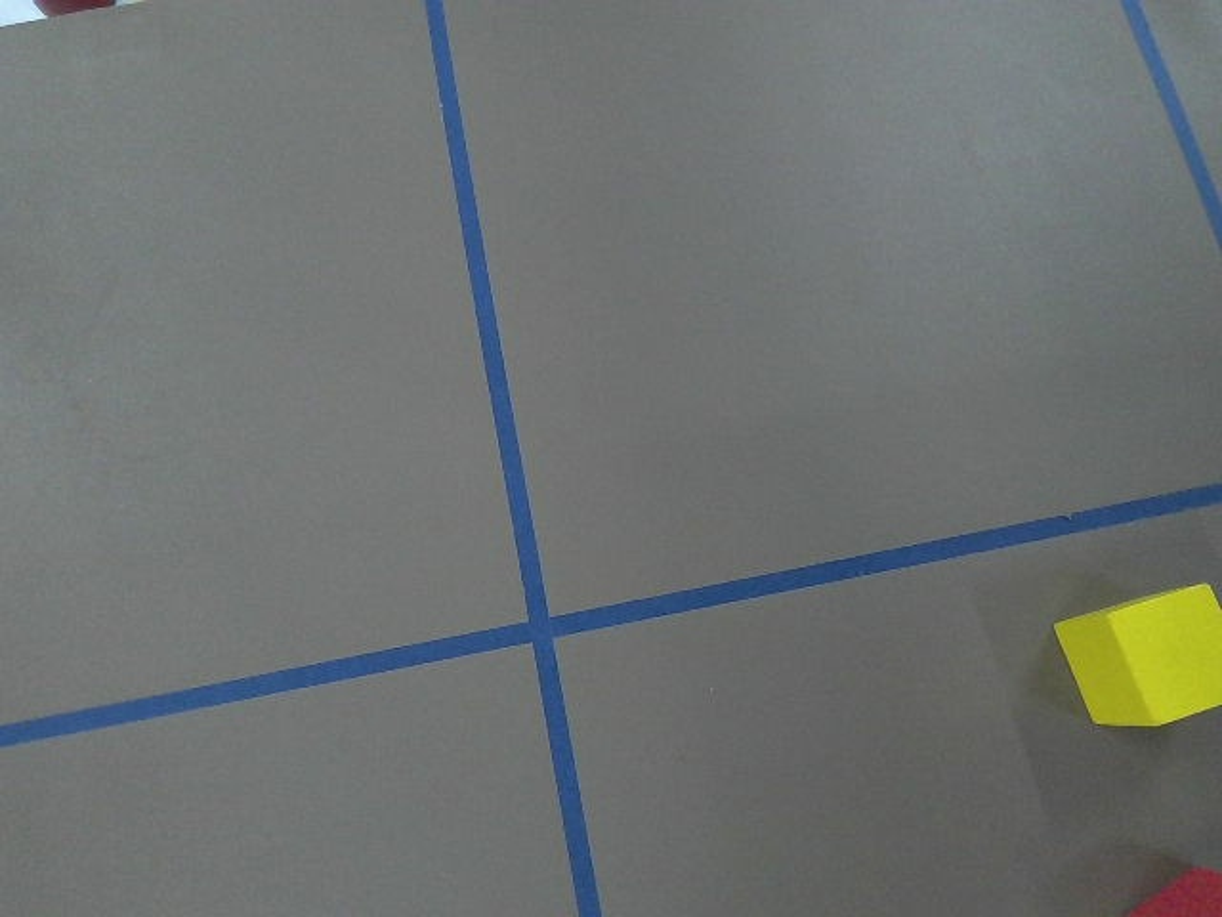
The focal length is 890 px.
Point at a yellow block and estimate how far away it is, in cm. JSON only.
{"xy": [1142, 658], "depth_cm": 38.1}
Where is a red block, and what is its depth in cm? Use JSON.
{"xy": [1194, 887], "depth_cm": 39.6}
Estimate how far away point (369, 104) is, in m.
0.498
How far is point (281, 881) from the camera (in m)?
0.406
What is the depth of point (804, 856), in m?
0.408
